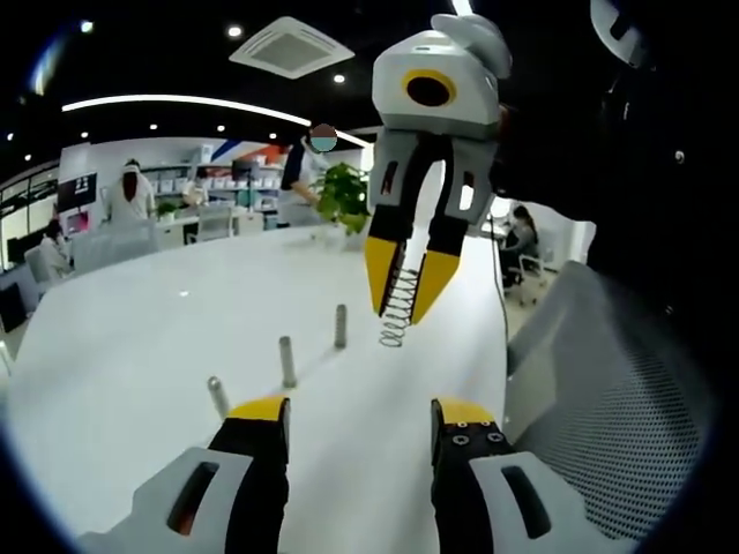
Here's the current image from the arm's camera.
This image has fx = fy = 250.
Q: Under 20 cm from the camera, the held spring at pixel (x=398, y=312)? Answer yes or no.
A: Yes.
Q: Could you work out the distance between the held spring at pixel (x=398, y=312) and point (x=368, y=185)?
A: Close to 8.5 cm.
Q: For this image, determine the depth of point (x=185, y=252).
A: Point (x=185, y=252) sits about 76.9 cm away.
